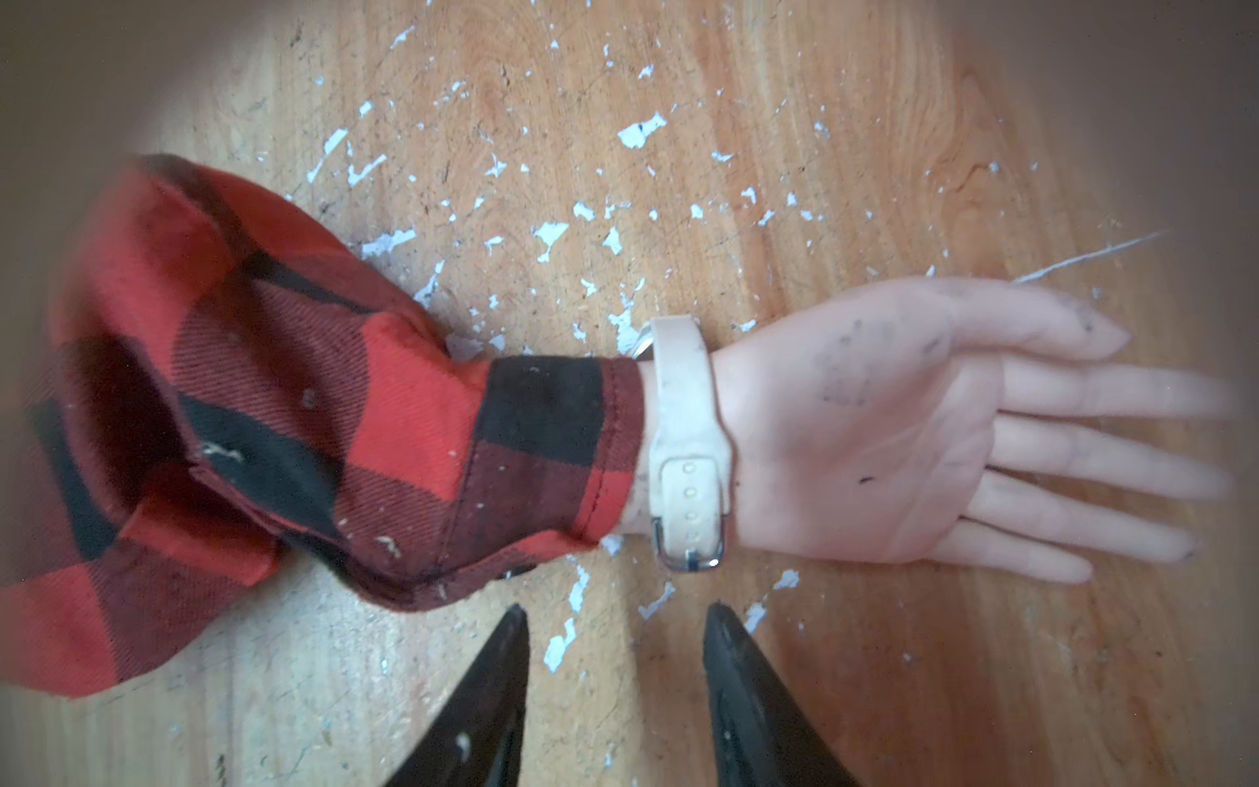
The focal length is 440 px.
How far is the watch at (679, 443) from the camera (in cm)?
11.7
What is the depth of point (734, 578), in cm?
15.5
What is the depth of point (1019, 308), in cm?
11.8
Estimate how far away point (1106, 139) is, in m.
0.19
